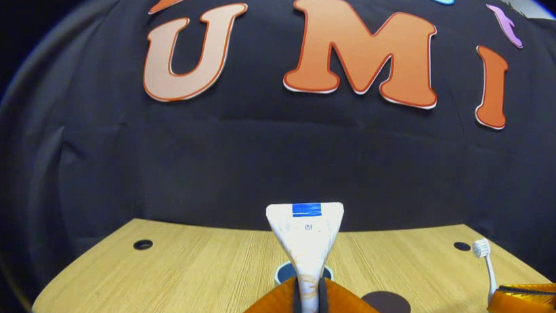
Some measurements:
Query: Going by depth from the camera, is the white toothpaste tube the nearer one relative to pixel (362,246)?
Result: yes
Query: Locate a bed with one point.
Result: I don't see a bed.
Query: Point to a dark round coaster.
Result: (389,306)
